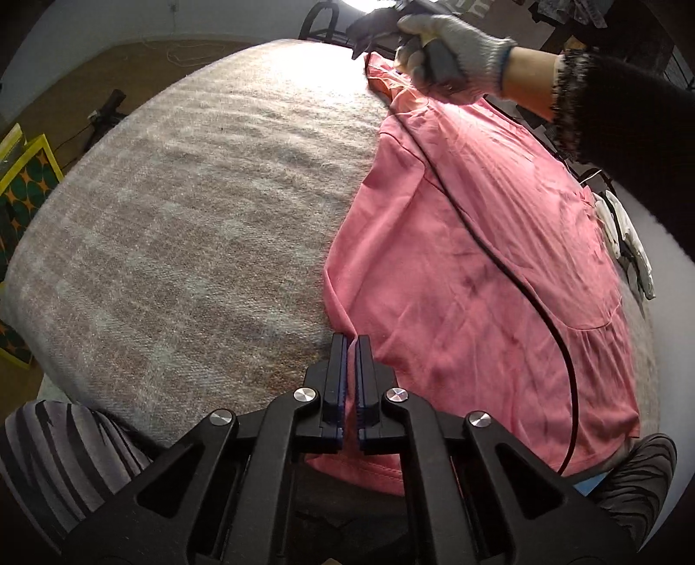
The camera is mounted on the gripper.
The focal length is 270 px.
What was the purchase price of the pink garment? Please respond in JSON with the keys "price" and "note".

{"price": null, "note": "The price cannot be determined from the photo."}

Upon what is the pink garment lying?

On the grey fabric-covered surface.

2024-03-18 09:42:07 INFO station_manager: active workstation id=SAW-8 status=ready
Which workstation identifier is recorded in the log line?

The recorded workstation identifier is SAW-8.

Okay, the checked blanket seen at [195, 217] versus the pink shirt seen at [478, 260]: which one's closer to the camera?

the checked blanket

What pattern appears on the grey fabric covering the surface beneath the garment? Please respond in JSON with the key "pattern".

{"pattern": "checked"}

